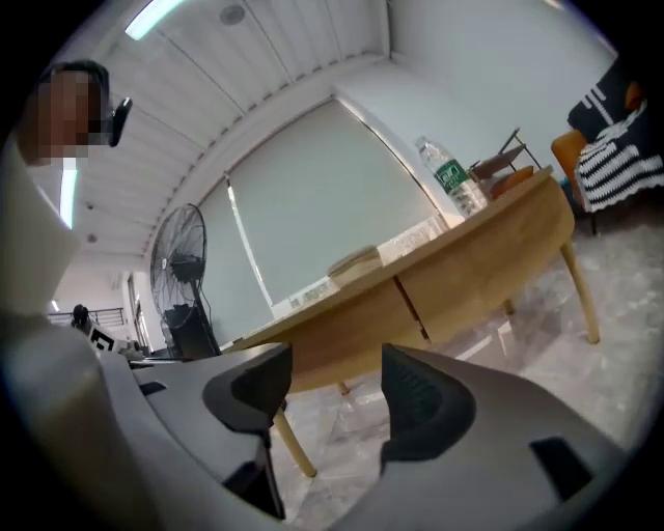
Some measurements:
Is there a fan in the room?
Yes, there is a black fan in front of the large pale panels.
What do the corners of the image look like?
The corners are dark, as in a view through a round wide-angle lens.
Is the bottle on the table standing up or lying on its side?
The bottle is standing upright on the table.
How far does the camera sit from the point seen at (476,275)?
approximately 0.18 m
